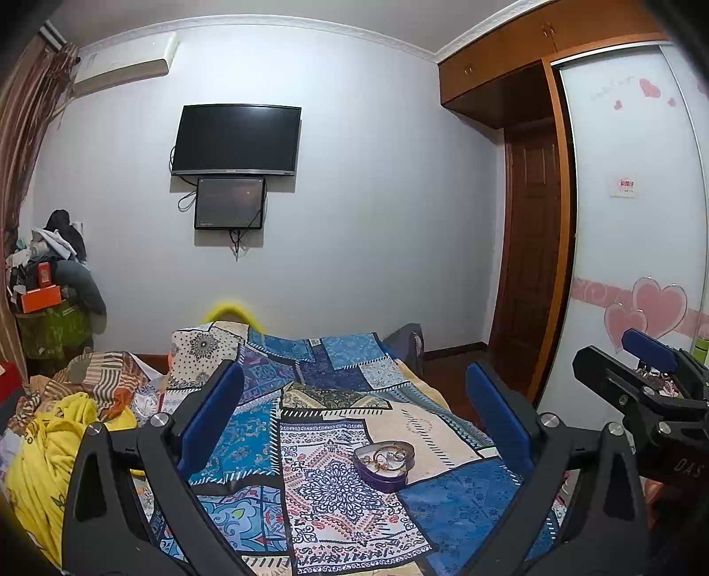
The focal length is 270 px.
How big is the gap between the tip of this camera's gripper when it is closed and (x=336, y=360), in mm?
824

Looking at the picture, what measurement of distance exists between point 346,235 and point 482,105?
4.758ft

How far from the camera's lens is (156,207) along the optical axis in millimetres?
1221

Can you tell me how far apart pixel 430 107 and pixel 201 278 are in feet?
6.477

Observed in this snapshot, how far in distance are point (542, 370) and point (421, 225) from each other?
1.219 m

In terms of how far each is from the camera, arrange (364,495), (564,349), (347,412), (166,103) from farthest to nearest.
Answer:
(166,103) > (564,349) > (347,412) > (364,495)

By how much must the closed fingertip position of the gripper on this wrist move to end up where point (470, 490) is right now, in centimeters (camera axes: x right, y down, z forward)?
(17.1, 27.0, 16.2)

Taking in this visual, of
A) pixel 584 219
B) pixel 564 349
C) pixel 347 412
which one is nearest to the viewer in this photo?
pixel 347 412

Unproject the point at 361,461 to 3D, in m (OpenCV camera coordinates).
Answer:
(0.010, 0.276, 0.363)

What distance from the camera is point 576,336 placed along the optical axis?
3.038 feet

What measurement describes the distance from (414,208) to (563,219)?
3.346ft

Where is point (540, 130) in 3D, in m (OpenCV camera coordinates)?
(1.437, -1.205, 1.495)

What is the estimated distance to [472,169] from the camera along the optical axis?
1902 millimetres

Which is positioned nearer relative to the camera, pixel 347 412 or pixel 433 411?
pixel 347 412

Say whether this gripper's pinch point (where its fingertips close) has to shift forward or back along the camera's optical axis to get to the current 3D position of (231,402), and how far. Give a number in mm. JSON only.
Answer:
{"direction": "back", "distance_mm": 34}

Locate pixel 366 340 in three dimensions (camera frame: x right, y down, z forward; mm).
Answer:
(41, 205, 1009)

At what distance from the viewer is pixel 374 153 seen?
1.611 m

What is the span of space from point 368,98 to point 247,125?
0.826m

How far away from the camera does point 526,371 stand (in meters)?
1.718

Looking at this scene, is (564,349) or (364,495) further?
(564,349)

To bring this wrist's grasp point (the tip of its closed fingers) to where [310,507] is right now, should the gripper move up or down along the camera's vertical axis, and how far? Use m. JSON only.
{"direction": "down", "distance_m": 0.265}

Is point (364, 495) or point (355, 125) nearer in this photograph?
point (364, 495)

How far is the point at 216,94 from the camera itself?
119.2 centimetres

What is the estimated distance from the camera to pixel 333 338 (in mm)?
1031

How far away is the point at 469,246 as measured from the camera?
201.3cm

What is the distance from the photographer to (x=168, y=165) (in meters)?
1.196
